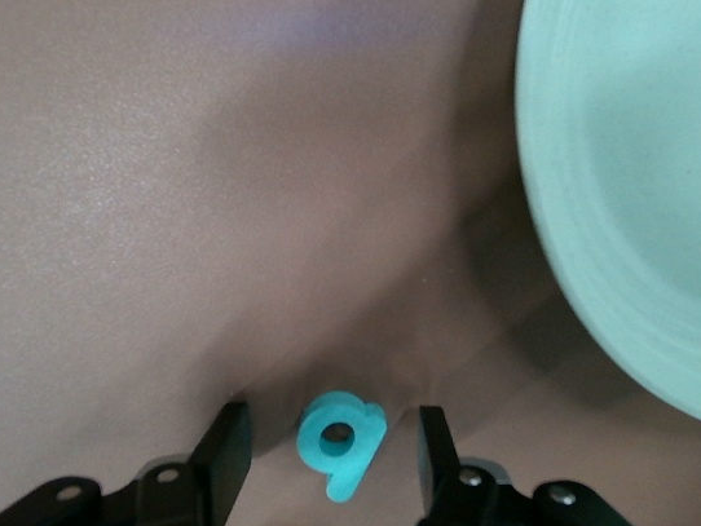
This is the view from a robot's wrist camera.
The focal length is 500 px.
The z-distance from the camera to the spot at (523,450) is 16.6cm.
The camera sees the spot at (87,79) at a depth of 13.3cm.
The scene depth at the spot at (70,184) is 14.0cm.
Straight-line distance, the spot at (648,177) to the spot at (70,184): 16.2cm.
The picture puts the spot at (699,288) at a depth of 14.5cm.
